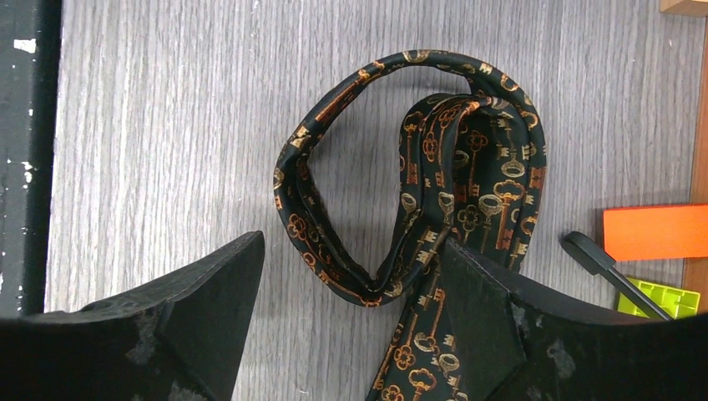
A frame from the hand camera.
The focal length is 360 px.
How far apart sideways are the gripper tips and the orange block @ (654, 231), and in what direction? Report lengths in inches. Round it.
Roughly 6 in to the right for the orange block @ (654, 231).

